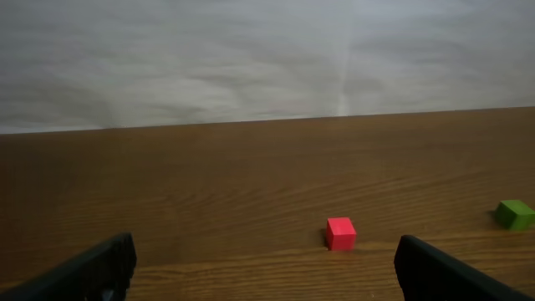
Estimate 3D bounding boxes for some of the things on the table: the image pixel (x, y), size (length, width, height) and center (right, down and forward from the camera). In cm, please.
red cube: [341, 234], [2.9, 2.5, 2.7], [8.5, 10.0, 32.0] cm

